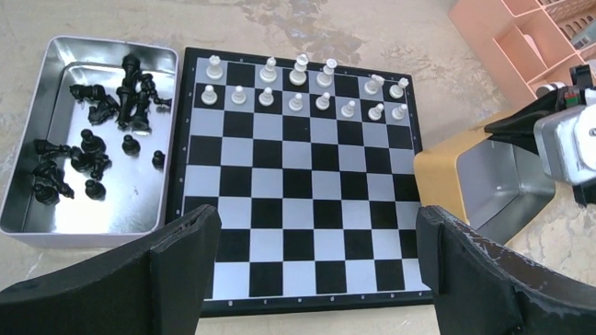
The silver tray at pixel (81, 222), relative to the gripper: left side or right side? The answer is left.
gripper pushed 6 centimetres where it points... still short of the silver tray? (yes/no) yes
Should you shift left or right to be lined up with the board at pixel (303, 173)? Looks like left.
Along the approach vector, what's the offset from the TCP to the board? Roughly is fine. It's 18 centimetres.
